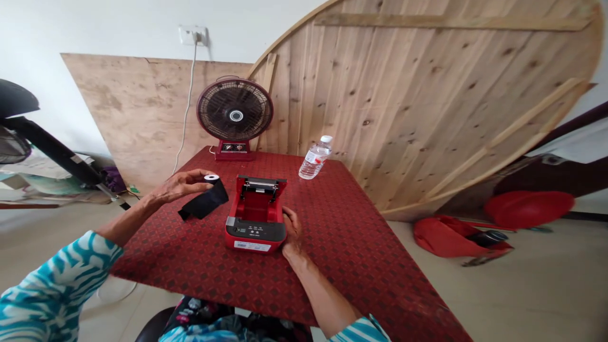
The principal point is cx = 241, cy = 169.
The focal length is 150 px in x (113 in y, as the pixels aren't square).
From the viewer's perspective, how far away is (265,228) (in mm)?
303

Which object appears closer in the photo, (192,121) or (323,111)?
(323,111)

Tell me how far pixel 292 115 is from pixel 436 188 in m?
1.275

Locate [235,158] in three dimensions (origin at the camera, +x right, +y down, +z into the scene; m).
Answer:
(-0.028, -0.071, 0.722)

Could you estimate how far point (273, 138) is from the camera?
2.891 ft

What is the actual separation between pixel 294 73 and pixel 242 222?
840mm

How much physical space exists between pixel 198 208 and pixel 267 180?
17.1 cm

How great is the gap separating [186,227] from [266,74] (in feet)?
2.816

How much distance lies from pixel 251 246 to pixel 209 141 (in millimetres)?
806

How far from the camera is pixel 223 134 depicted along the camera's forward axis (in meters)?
0.650

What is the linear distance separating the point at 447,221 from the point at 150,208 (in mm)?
1990

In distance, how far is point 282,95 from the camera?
0.737 m

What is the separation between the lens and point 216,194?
306mm

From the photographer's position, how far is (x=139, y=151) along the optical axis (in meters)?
1.089

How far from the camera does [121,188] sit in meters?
1.342

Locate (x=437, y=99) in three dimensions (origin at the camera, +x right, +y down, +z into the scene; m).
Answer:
(0.925, -0.440, 0.719)

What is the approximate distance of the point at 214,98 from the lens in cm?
54.7

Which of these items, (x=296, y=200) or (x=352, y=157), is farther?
(x=352, y=157)

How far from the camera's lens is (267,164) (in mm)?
694

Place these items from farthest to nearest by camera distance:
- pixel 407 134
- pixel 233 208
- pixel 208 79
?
1. pixel 407 134
2. pixel 208 79
3. pixel 233 208

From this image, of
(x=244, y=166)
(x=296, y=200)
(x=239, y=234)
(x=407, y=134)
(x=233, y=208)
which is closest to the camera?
(x=239, y=234)

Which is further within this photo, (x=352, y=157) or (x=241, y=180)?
(x=352, y=157)

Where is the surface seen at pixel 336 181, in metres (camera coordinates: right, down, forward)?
(0.380, 0.063, 0.614)
